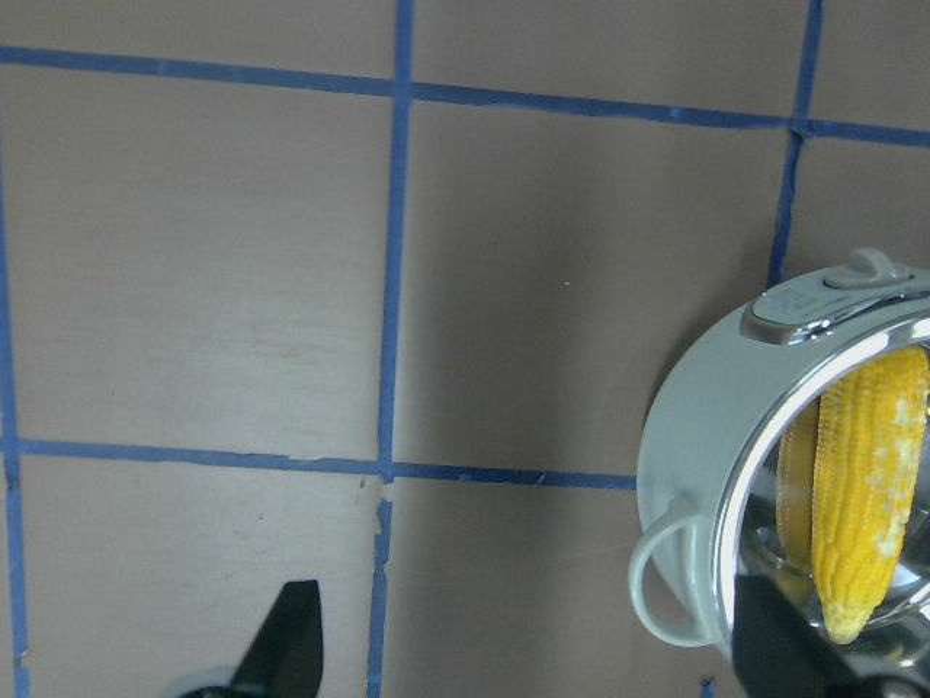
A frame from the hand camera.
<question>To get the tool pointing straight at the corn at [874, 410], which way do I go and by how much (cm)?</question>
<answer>right by 19.9 centimetres / up by 0.4 centimetres</answer>
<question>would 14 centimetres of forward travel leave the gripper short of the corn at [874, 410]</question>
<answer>yes</answer>
